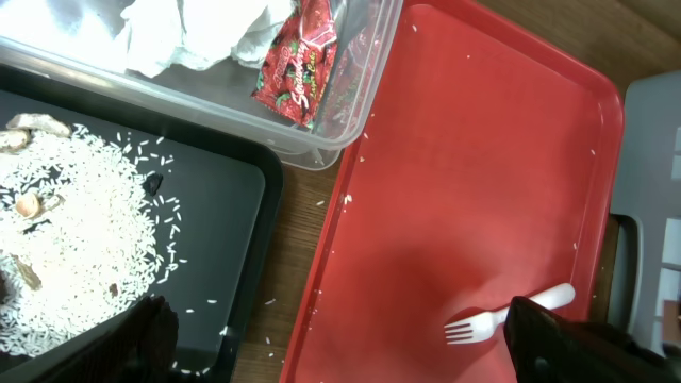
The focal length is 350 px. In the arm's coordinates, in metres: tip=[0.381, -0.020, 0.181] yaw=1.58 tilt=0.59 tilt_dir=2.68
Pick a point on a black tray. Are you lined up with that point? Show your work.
Black tray: at (226, 179)
Where the gripper would land: (272, 249)
Gap right in the image ~ -0.036 m
Gap up in the image ~ 0.055 m
Image right, in the arm's axes = (cos(yaw), sin(yaw)) = (cos(1.58), sin(1.58)) = (-0.009, 1.000)
Image up, in the arm's axes = (-sin(yaw), cos(yaw)) = (-1.000, -0.009)
Move = gap right * image right + gap up * image up = -0.036 * (-0.009, 1.000) + 0.055 * (-1.000, -0.009) = (-0.055, -0.036) m
Goal = tip + move = (0.381, -0.020) + (-0.055, -0.036) = (0.326, -0.056) m
Distance to move = sqrt((-0.055)**2 + (-0.036)**2) = 0.066 m
Lined up (within 0.02 m)? 0.066 >= 0.02, so no
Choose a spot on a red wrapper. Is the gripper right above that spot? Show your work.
Red wrapper: at (301, 54)
Where the gripper would land: (272, 249)
Gap right in the image ~ 0.018 m
Gap up in the image ~ 0.155 m
Image right, in the arm's axes = (cos(yaw), sin(yaw)) = (cos(1.58), sin(1.58)) = (-0.009, 1.000)
Image up, in the arm's axes = (-sin(yaw), cos(yaw)) = (-1.000, -0.009)
Move = gap right * image right + gap up * image up = 0.018 * (-0.009, 1.000) + 0.155 * (-1.000, -0.009) = (-0.155, 0.017) m
Goal = tip + move = (0.381, -0.020) + (-0.155, 0.017) = (0.226, -0.003) m
Distance to move = sqrt((-0.155)**2 + 0.017**2) = 0.156 m
Lined up (within 0.02 m)? 0.156 >= 0.02, so no
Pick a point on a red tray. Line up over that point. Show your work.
Red tray: at (469, 227)
Where the gripper would land: (272, 249)
Gap right in the image ~ 0.186 m
Gap up in the image ~ 0.017 m
Image right, in the arm's axes = (cos(yaw), sin(yaw)) = (cos(1.58), sin(1.58)) = (-0.009, 1.000)
Image up, in the arm's axes = (-sin(yaw), cos(yaw)) = (-1.000, -0.009)
Move = gap right * image right + gap up * image up = 0.186 * (-0.009, 1.000) + 0.017 * (-1.000, -0.009) = (-0.019, 0.186) m
Goal = tip + move = (0.381, -0.020) + (-0.019, 0.186) = (0.362, 0.166) m
Distance to move = sqrt((-0.019)**2 + 0.186**2) = 0.187 m
Already lined up (within 0.02 m)? 0.187 >= 0.02, so no
